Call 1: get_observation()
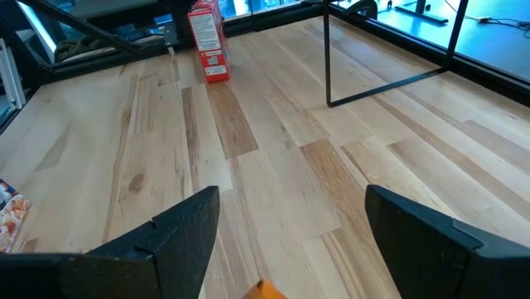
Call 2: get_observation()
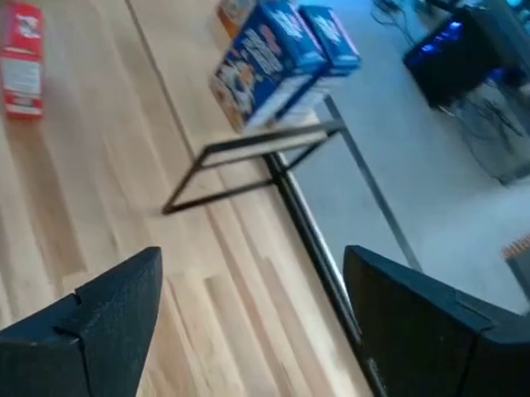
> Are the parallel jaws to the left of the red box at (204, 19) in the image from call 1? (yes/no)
no
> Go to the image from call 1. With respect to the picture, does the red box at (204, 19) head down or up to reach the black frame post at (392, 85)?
down
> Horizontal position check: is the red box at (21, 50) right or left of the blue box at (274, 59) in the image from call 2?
left
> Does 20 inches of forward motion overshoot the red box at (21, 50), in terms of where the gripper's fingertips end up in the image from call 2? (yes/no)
yes
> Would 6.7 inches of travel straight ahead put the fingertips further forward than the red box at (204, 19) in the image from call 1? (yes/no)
no
